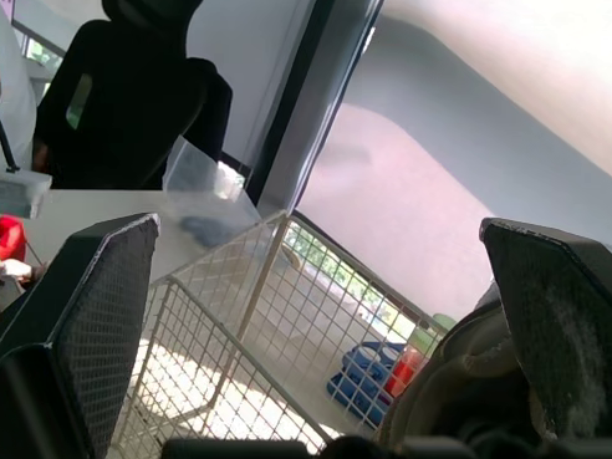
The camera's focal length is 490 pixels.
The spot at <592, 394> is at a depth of 7.0 cm.
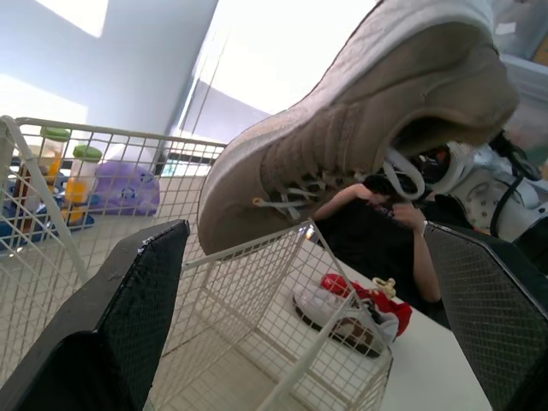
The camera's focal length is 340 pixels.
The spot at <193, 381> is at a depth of 33.4 cm.
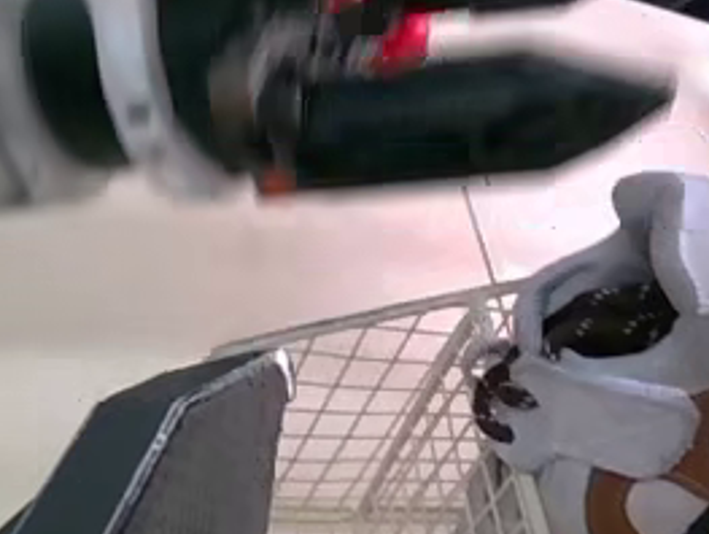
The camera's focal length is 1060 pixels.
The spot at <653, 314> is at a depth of 22.8 cm.
